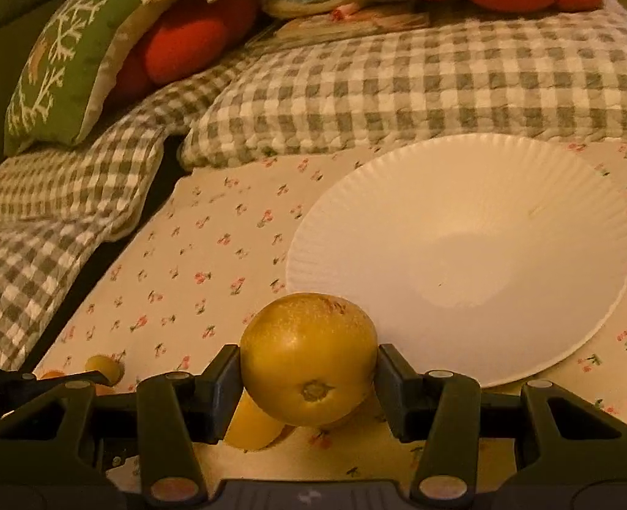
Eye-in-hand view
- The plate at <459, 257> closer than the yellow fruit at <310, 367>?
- Nope.
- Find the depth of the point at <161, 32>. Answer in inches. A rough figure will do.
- Measured from the camera, the point at <161, 32> is 22 in away.
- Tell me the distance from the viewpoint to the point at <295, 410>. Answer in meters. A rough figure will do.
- The z-distance from the camera to the point at <295, 410> is 0.13 m.
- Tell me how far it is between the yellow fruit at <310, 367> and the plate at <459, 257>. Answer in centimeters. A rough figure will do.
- The distance from the yellow fruit at <310, 367> to the plate at <459, 257> is 19 cm.
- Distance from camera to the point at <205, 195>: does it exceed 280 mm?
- Yep.
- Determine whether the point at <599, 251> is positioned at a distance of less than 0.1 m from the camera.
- Nope.
